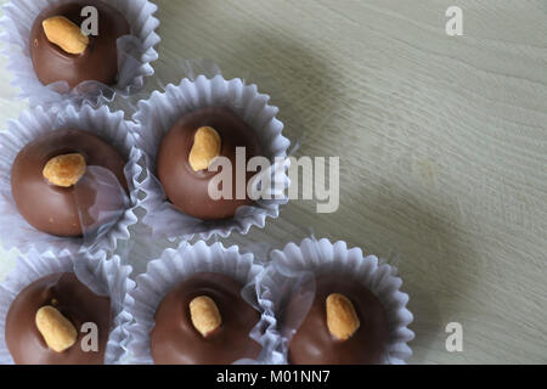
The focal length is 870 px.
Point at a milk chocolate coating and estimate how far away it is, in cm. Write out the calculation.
Pixel: (55, 197)
Edges: (27, 221), (97, 137)
Size in pixels = √((97 − 27)² + (221 − 137)²) = 109 px
Physical size ≈ 3.1 cm
Distance from the camera = focal length × physical size / size in pixels = 870 × 3.1 / 109 = 24.7 cm
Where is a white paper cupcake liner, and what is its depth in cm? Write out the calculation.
Pixel: (192, 101)
Edges: (206, 240), (215, 75)
Size in pixels = √((215 − 206)² + (240 − 75)²) = 165 px
Physical size ≈ 5.0 cm
Distance from the camera = focal length × physical size / size in pixels = 870 × 5.0 / 165 = 26.4 cm
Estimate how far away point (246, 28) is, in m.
0.286
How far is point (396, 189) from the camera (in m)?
0.274
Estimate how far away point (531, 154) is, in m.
0.279
